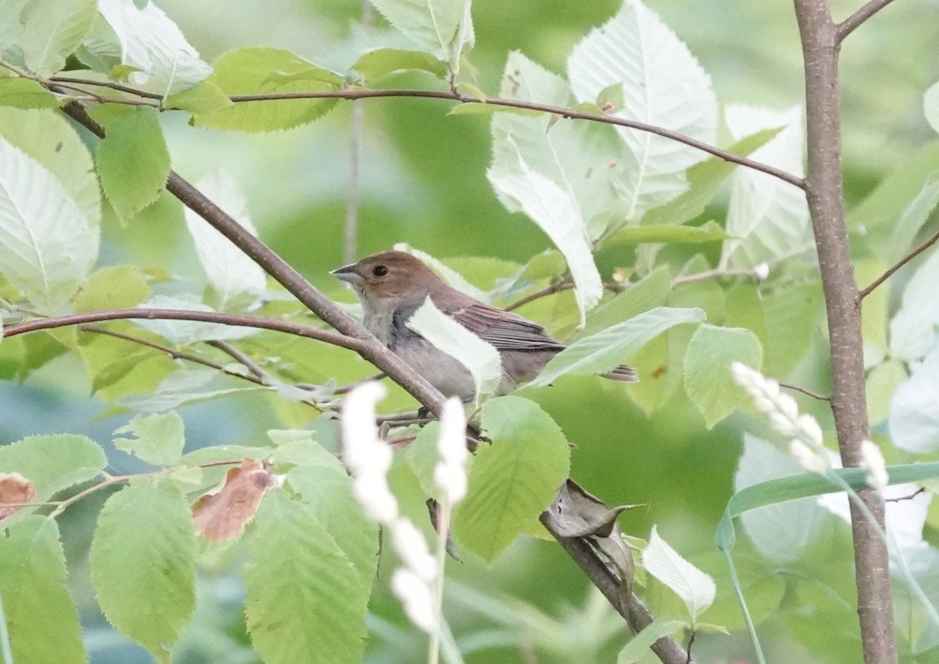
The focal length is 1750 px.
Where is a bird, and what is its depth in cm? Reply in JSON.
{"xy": [482, 319], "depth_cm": 67.5}
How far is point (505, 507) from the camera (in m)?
0.42
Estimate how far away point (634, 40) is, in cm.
51.7
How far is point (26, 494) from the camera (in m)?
0.42
